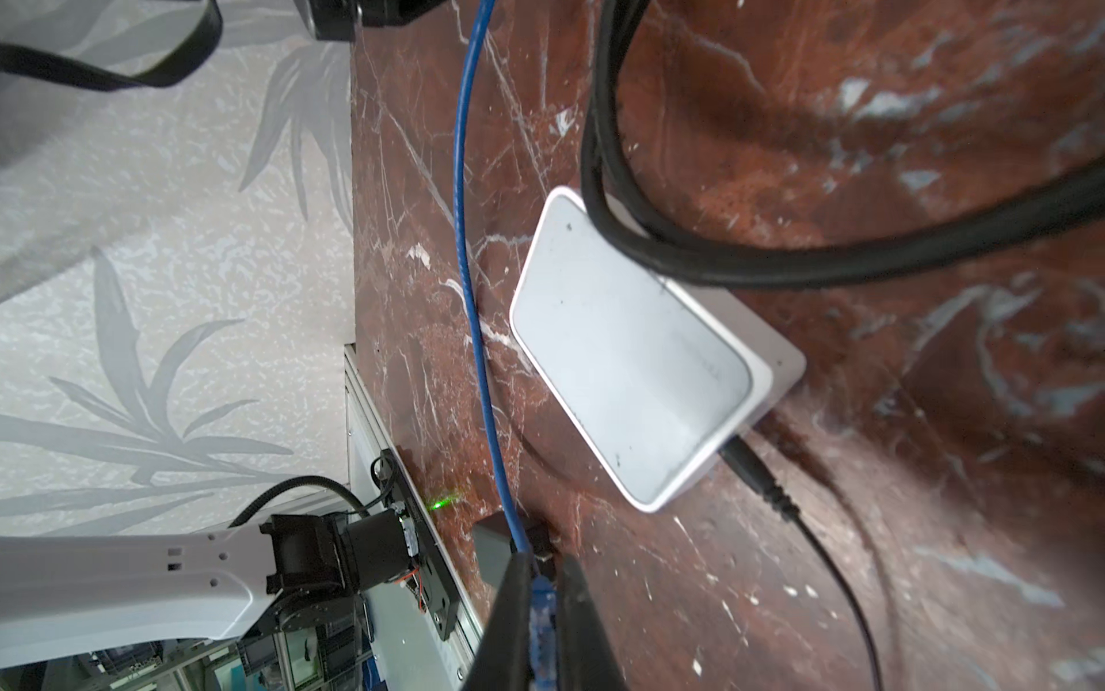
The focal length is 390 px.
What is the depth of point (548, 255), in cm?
16.0
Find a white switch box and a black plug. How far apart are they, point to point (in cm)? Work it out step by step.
White switch box: at (628, 353), depth ≈ 13.3 cm
Black plug: at (747, 470), depth ≈ 11.2 cm
Difference in the image plane ≈ 4.3 cm
Depth difference = 13.3 - 11.2 = 2.1 cm
Straight-line distance = √(difference in the image plane² + depth difference²) = √(4.3² + 2.1²) = 4.8 cm
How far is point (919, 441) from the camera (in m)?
0.093
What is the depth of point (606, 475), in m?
0.182
